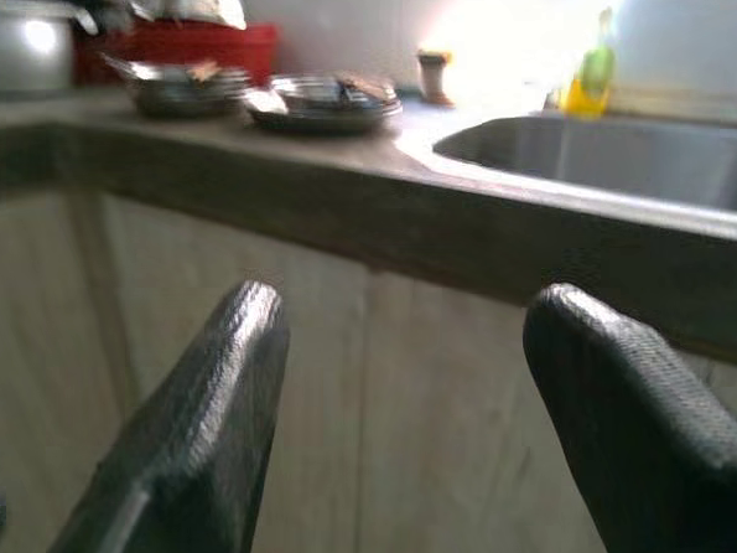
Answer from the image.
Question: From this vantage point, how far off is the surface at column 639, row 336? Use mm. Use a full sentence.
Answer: The surface at column 639, row 336 appears at a camera distance of 76 mm.

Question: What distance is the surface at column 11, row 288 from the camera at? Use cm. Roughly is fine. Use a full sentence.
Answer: In this image, the depth of the surface at column 11, row 288 is roughly 59 cm.

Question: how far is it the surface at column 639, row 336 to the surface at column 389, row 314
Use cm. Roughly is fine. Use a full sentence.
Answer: The estimated distance from the surface at column 389, row 314 to the surface at column 639, row 336 is 39 cm.

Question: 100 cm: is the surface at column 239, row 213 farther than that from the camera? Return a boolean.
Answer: False

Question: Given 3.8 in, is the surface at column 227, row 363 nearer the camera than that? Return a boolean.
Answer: True

